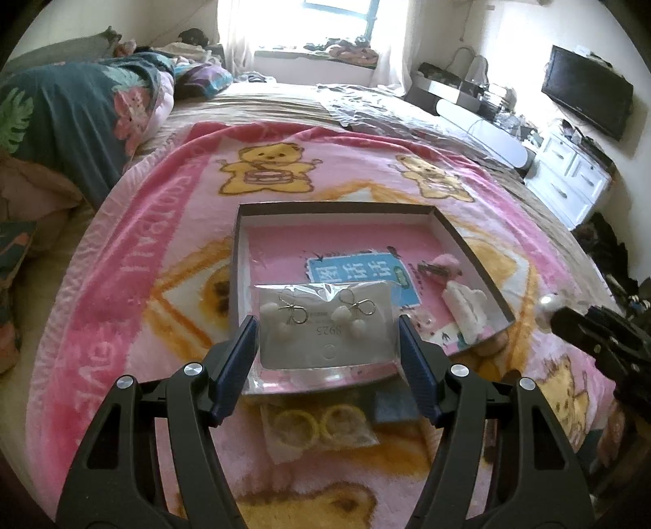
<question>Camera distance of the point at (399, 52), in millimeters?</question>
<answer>Depth: 1845 mm.</answer>
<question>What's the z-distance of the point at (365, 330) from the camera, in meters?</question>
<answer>Estimated at 0.109 m.</answer>
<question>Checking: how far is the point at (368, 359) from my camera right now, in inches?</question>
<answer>Looks like 4.1 in.</answer>
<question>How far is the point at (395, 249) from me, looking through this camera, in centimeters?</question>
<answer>About 33.7 cm.</answer>
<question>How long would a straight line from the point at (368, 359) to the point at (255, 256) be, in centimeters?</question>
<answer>It's about 21.4 cm.</answer>
